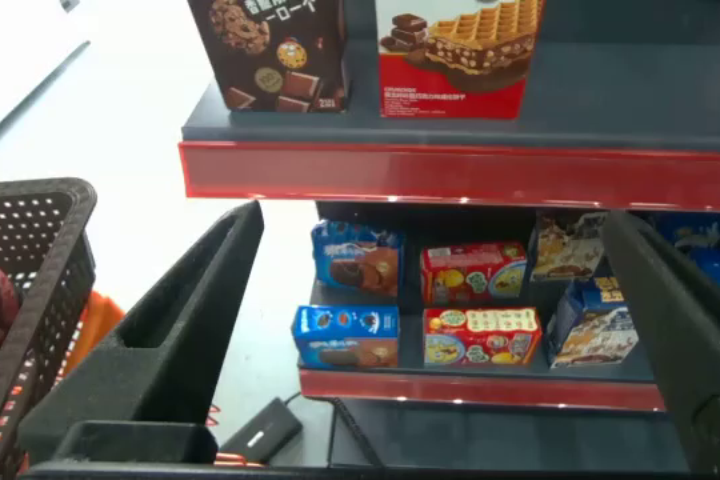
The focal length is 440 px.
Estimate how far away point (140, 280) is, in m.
1.127
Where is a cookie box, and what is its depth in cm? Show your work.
Position in the image: (271, 48)
Edge pixels: (208, 56), (342, 56)
Size in the image = 342 - 208 = 134 px
Physical size ≈ 8.2 cm
Distance = focal length × physical size / size in the image = 440 × 8.2 / 134 = 26.9 cm
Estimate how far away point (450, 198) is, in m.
0.287
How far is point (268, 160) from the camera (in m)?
0.277
